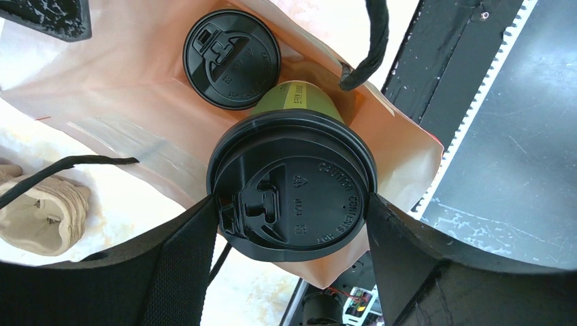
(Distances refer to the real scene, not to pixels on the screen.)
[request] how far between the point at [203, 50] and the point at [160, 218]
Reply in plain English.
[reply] The distance is about 31.0 cm.
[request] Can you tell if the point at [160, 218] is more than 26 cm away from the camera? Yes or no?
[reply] yes
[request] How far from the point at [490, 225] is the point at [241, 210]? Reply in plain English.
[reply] Approximately 45.0 cm.
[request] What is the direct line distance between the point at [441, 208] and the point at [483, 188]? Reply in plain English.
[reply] roughly 6.5 cm
